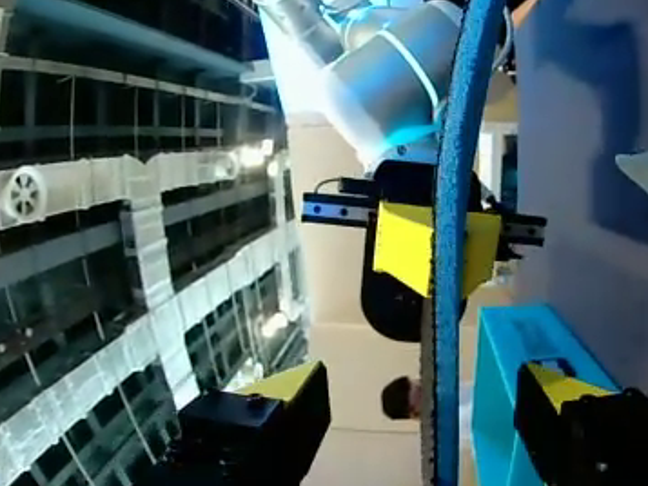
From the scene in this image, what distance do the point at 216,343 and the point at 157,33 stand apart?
4734 millimetres

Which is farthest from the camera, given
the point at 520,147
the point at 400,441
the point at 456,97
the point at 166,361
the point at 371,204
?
the point at 166,361

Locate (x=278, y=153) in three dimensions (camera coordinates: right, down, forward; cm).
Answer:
(-86.2, -159.5, 682.6)

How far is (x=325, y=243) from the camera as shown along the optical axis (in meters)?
2.692

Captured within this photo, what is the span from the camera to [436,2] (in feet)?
1.037

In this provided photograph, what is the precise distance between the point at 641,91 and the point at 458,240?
0.397m

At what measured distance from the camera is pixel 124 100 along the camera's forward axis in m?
4.404

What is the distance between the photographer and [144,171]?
448.5 cm

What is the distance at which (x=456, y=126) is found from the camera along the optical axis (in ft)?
0.254

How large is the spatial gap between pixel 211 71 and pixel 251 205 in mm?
2487

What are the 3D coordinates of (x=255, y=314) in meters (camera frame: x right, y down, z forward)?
(-1.328, 1.326, 7.066)

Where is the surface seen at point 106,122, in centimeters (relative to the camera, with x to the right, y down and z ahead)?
(-290.3, -142.9, 420.3)

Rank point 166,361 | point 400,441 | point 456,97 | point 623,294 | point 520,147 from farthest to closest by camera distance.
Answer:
point 166,361
point 400,441
point 520,147
point 623,294
point 456,97

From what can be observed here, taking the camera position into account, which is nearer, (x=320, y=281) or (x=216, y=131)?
(x=320, y=281)

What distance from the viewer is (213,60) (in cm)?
518.2

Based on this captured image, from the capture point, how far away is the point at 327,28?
58.8cm

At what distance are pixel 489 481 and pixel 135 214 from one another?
474.9 cm

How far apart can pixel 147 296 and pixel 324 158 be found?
3.424 meters

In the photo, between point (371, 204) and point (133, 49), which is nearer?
point (371, 204)

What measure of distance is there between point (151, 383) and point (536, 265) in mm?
5263

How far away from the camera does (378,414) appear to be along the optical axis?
8.047 feet

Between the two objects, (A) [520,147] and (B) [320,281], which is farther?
(B) [320,281]

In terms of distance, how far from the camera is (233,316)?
6539mm
